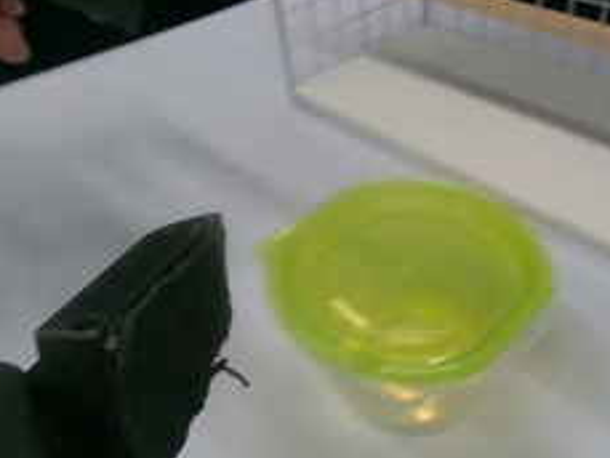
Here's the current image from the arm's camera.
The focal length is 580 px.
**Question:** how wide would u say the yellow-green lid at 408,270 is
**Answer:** roughly 10.3 cm

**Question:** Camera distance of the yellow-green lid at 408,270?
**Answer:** Close to 22.9 cm.

